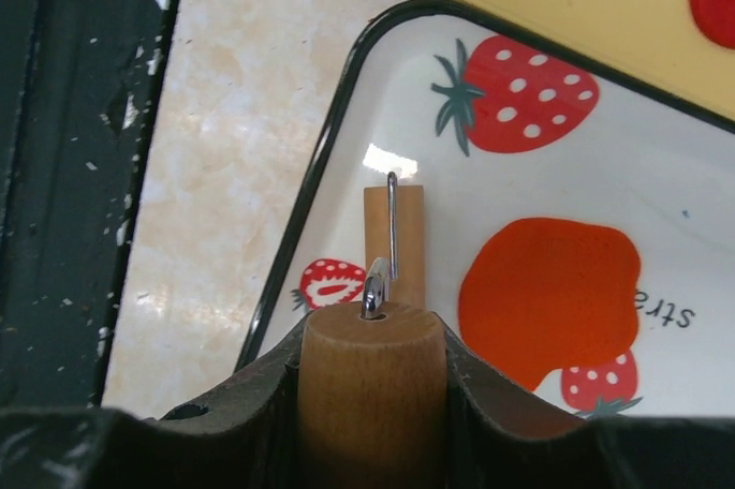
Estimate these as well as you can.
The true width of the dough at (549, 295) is ten centimetres.
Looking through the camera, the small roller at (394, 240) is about twenty-four centimetres away.
